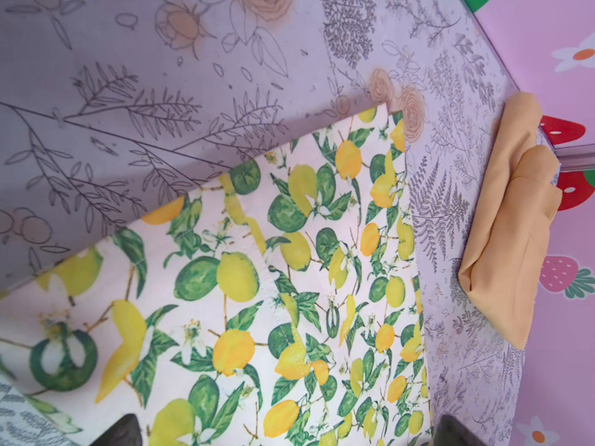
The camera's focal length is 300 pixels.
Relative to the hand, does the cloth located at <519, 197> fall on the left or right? right
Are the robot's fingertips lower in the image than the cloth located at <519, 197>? yes
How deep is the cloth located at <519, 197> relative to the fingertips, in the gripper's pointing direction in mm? 254 millimetres
